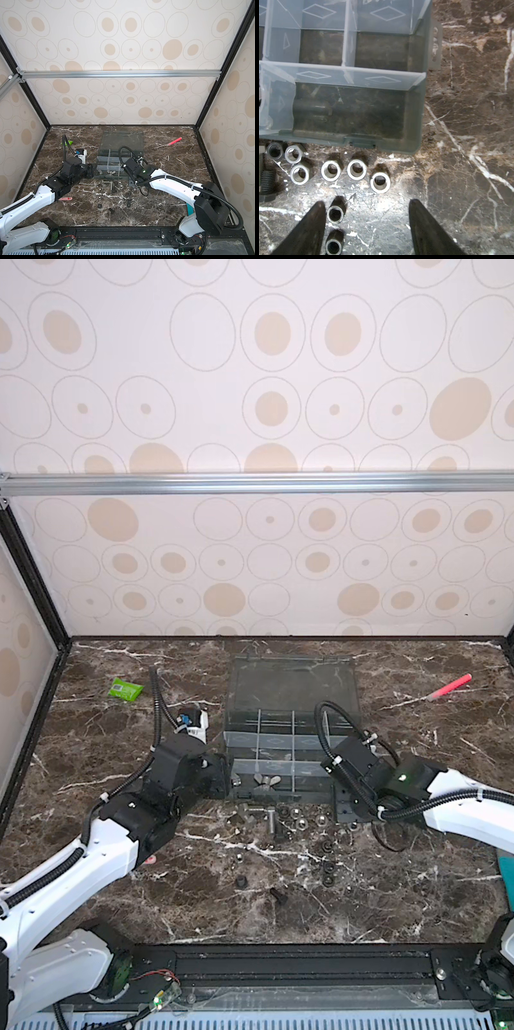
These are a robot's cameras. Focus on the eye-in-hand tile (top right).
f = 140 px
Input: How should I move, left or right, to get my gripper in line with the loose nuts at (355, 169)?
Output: left
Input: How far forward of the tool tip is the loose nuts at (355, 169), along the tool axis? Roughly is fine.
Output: about 8cm
